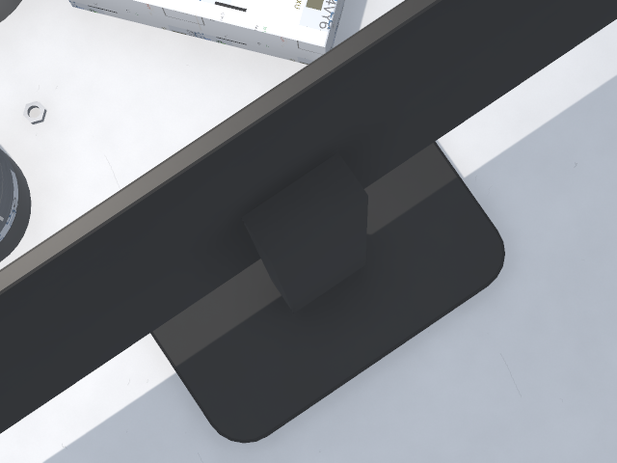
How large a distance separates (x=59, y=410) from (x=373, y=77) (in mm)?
443

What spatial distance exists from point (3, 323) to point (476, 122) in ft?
1.53

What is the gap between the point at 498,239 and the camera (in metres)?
1.01

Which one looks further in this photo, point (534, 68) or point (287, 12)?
point (287, 12)

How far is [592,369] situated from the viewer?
3.307 ft

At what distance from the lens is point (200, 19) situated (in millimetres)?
997

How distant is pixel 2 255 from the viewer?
3.340 feet

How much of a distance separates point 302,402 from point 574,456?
0.17 meters

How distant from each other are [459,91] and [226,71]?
0.27m

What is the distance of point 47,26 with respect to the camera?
1.05m

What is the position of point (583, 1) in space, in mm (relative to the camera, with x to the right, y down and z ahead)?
(138, -116, 799)

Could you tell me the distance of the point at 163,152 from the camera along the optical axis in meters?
1.04

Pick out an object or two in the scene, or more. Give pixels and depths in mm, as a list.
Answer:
- monitor (294, 222): 744 mm

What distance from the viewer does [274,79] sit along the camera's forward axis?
3.415 ft

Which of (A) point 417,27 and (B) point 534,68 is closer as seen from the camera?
(A) point 417,27

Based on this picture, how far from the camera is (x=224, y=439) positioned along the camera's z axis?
1.01 meters

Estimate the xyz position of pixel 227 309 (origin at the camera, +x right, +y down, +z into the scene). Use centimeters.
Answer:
(-5.2, 4.9, 101.0)

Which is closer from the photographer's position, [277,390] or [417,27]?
[417,27]
